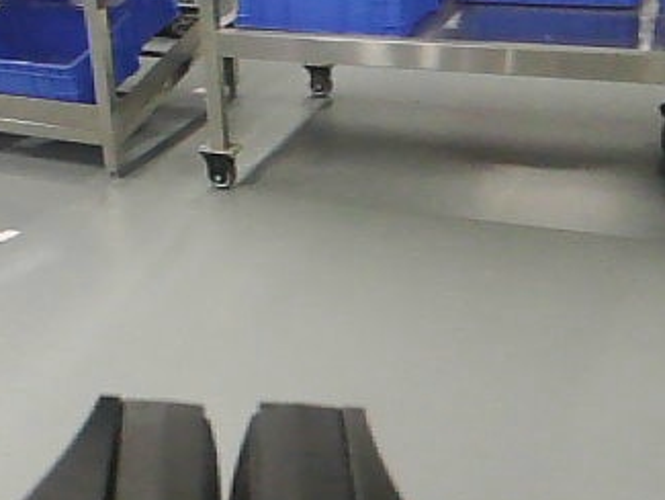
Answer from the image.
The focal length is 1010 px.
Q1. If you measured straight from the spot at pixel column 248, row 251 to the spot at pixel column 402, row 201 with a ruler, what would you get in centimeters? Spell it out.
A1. Forty-one centimetres.

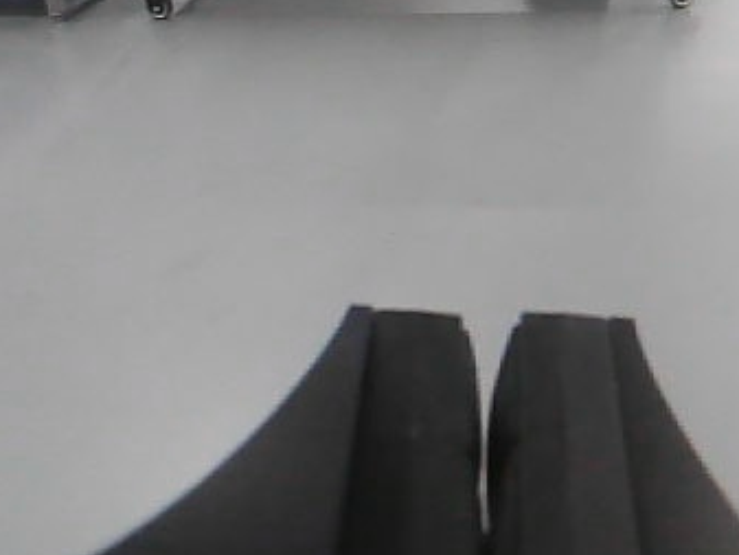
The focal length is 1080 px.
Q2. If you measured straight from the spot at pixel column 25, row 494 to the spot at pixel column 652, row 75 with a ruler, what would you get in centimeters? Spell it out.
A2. One hundred fifty-five centimetres.

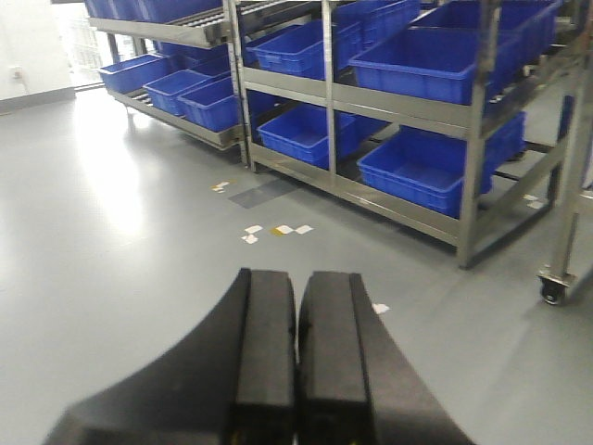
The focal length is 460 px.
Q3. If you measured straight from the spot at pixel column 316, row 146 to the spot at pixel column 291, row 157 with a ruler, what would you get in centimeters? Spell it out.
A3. Nineteen centimetres.

